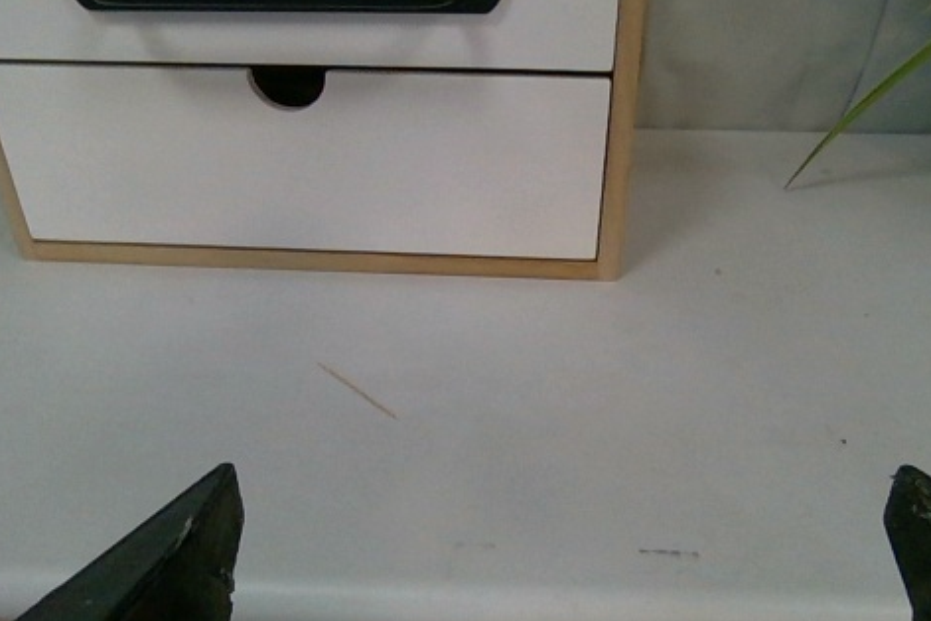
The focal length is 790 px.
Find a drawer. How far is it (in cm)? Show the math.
Pixel: (401, 160)
Edge pixels: (4, 153), (602, 168)
Size in the image = √((602 − 4)² + (168 − 153)²) = 598 px
Actual size ≈ 32.1 cm
Distance = focal length × actual size ÷ size in the image = 790 × 32.1 ÷ 598 = 42.4 cm
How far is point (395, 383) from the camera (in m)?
0.362
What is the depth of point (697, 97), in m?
0.641
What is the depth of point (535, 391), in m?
0.358
